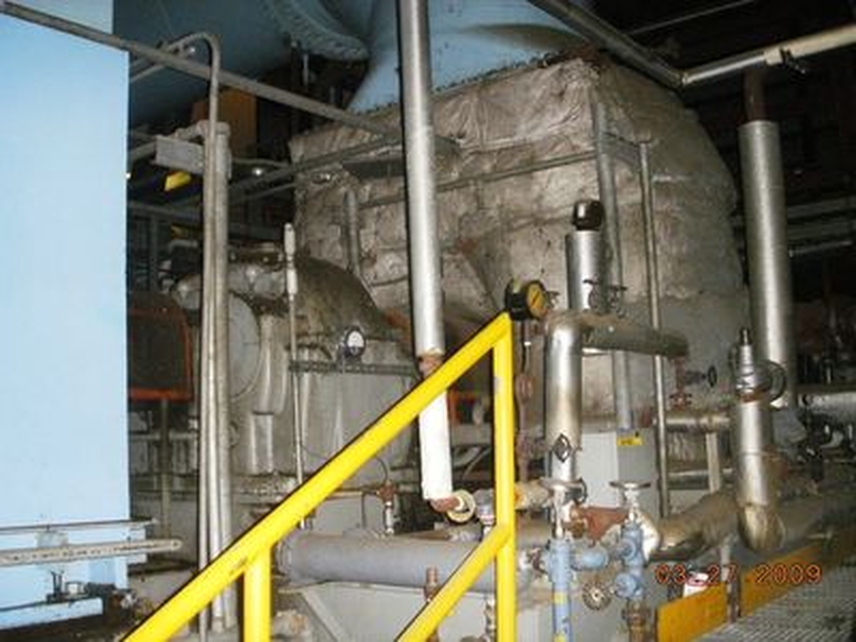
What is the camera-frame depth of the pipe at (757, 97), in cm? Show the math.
Opposite edges: (754, 68), (757, 120)
Actual size parallel to the image plane ≈ 23.9 cm
Apparent size = √((757 - 754)² + (120 - 68)²) = 52 px
Focal length ≈ 940 px
Distance from the camera = focal length × actual size / apparent size = 940 × 23.9 / 52 = 432.0 cm
